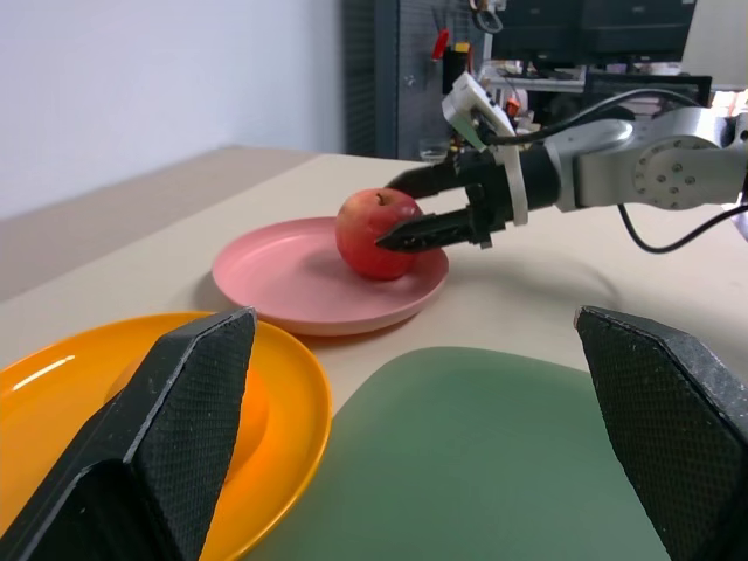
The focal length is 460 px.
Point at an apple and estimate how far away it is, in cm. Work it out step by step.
Pixel: (369, 213)
Opposite edges: (371, 279), (381, 188)
Size in pixels = sqrt((381 - 371)^2 + (279 - 188)^2) = 92 px
Real size ≈ 7.4 cm
Distance from the camera = focal length * real size / size in pixels = 460 * 7.4 / 92 = 37.0 cm
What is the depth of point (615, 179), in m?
0.327
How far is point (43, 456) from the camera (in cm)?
23.4
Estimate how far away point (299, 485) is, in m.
0.197
